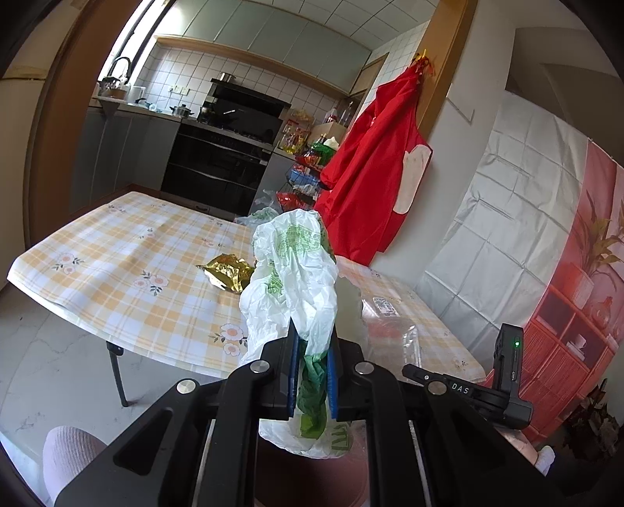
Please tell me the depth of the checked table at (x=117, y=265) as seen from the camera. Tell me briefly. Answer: 34.8 cm, roughly.
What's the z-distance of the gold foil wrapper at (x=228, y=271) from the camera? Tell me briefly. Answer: 48.1 cm, roughly.
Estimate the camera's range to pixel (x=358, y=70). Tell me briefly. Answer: Estimated at 191.2 cm.
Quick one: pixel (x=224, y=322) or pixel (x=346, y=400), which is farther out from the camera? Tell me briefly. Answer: Pixel (x=224, y=322) is deeper.
